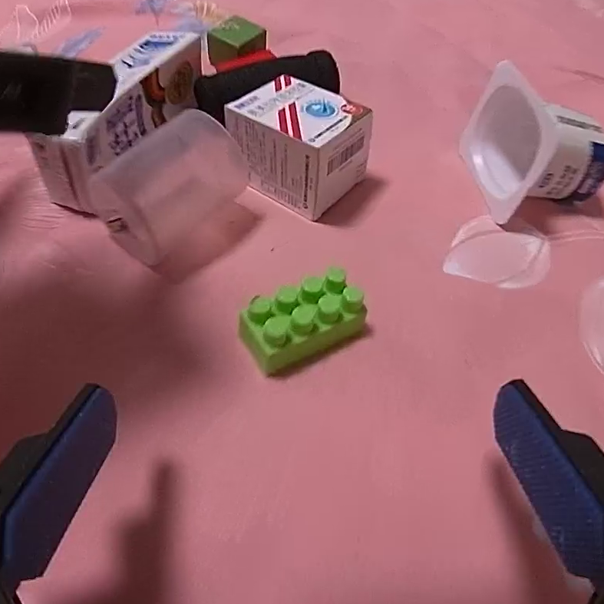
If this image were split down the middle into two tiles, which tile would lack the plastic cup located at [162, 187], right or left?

right

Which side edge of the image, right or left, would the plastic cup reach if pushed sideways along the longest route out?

right

